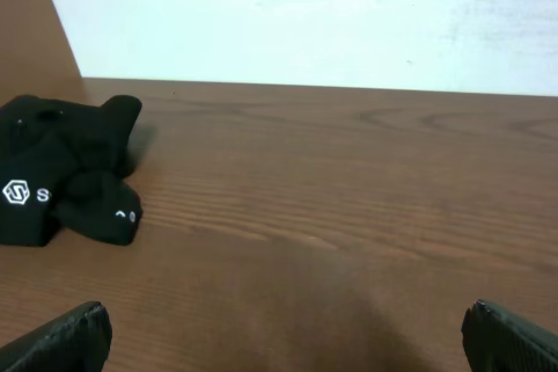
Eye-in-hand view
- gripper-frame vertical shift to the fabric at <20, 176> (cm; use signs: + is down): 6.5
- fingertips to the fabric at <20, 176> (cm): 33.7
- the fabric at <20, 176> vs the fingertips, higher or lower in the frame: higher
